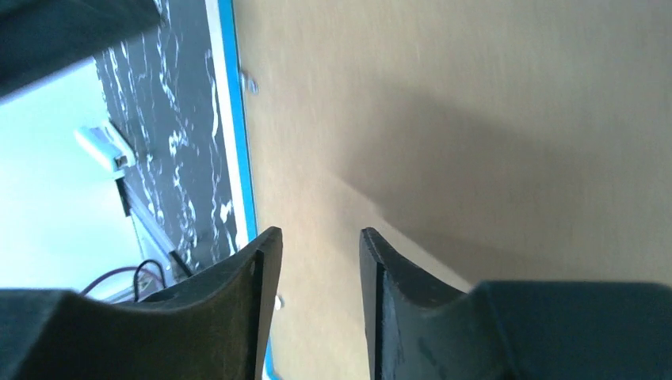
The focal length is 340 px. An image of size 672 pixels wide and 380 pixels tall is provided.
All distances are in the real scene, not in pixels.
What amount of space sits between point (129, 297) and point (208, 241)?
16.76 inches

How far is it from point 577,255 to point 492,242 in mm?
27

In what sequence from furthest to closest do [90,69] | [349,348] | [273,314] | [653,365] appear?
[90,69], [273,314], [349,348], [653,365]

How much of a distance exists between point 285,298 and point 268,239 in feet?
0.533

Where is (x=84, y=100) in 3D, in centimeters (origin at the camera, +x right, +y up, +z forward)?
(-38.3, 14.1, 51.5)

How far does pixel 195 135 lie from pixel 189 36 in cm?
8.9

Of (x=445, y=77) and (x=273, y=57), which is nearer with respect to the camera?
(x=445, y=77)

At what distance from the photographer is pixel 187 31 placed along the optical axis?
258mm

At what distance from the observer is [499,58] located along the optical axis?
10.4cm

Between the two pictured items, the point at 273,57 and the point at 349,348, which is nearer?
the point at 273,57

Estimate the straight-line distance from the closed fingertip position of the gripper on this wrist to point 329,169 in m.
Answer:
0.042

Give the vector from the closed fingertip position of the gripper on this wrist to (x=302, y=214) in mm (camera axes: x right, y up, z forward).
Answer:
(-13, 5, 63)

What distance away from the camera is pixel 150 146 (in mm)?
429

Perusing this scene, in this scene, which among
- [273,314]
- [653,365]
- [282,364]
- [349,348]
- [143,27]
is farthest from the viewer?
[282,364]

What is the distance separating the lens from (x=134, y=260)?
0.763 meters

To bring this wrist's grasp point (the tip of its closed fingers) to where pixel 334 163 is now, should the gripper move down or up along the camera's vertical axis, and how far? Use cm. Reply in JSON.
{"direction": "up", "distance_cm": 3.3}

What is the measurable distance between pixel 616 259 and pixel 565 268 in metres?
0.015

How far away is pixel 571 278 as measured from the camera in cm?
11.0

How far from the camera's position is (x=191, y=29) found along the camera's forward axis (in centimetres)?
25.3

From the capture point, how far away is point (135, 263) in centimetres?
76.9

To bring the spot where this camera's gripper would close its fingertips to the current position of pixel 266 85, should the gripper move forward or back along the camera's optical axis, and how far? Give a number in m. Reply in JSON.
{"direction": "forward", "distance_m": 0.043}

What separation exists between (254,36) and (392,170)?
108 millimetres

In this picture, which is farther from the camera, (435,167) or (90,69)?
(90,69)

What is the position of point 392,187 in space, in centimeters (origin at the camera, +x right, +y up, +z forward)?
(2.5, 0.3, 15.2)

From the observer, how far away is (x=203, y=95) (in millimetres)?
276

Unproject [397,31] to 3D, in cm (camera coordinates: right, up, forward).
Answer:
(2.2, 5.9, 12.4)

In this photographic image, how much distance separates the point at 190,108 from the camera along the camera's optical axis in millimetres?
302
